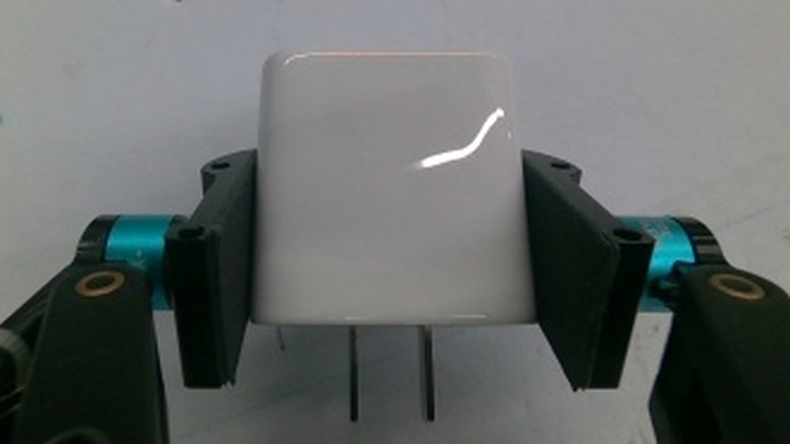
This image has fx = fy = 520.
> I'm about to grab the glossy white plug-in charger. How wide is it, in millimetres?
A gripper closing on the glossy white plug-in charger needs an opening of about 41 mm.
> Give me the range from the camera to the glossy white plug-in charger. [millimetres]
The image puts the glossy white plug-in charger at a depth of 76 mm.
